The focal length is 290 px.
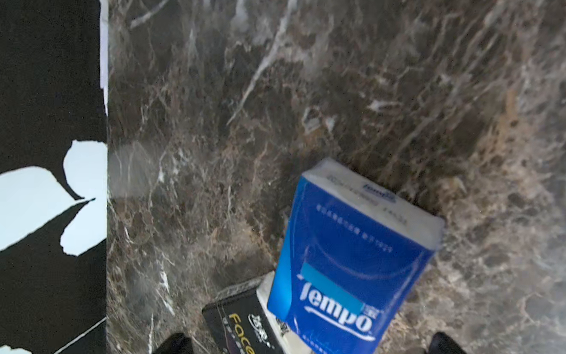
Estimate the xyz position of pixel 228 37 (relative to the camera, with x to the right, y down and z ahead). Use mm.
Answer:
(-26, -64, 144)

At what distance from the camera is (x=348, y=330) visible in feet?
0.38

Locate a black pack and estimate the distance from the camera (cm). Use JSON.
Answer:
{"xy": [249, 329], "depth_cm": 16.9}

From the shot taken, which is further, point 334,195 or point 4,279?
point 4,279

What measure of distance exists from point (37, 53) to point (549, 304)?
31.0 centimetres

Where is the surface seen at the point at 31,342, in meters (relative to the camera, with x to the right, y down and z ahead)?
(-0.289, 0.178, 0.356)

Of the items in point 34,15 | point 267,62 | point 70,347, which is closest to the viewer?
point 267,62

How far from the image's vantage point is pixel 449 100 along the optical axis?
9.6cm

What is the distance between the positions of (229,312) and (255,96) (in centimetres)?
11.9

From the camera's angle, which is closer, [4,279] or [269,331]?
[269,331]

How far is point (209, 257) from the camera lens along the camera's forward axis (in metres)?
0.21

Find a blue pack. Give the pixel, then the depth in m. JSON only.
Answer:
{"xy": [352, 270], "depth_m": 0.106}

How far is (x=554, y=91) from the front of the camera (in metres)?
0.08

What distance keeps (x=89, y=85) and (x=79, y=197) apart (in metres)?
0.11

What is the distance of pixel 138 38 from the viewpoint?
0.607 ft

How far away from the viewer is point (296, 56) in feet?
0.41

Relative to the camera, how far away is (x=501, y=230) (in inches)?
3.85

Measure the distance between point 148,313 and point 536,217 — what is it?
325 mm

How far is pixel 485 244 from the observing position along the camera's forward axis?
102 mm
